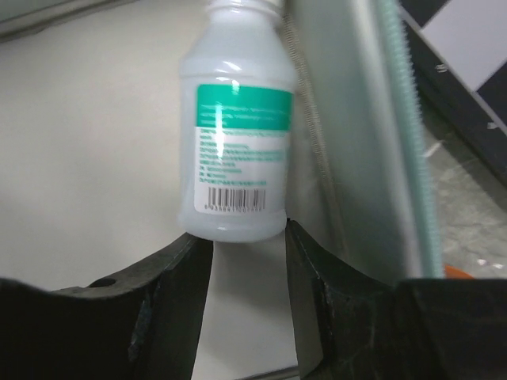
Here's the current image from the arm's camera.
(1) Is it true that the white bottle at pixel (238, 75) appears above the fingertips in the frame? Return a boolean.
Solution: true
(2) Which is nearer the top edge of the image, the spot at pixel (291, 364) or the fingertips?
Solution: the fingertips
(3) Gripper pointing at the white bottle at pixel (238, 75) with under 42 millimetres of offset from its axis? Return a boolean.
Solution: false
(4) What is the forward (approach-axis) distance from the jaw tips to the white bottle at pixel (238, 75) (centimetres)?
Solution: approx. 1.2 centimetres
